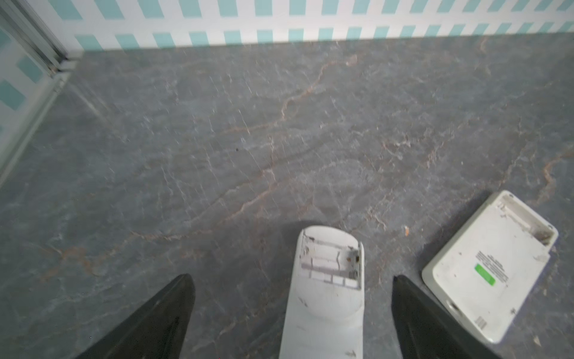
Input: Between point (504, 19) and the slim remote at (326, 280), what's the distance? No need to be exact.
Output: 26 inches.
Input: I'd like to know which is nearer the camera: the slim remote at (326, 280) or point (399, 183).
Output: The slim remote at (326, 280).
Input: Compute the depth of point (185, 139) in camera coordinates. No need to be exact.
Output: 9 inches.
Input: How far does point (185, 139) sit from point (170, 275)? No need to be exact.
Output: 5 inches.
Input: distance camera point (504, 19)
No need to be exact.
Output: 17 inches.
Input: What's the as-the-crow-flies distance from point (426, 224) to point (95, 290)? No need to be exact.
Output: 12 inches.
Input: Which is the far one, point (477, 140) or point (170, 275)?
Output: Point (477, 140).
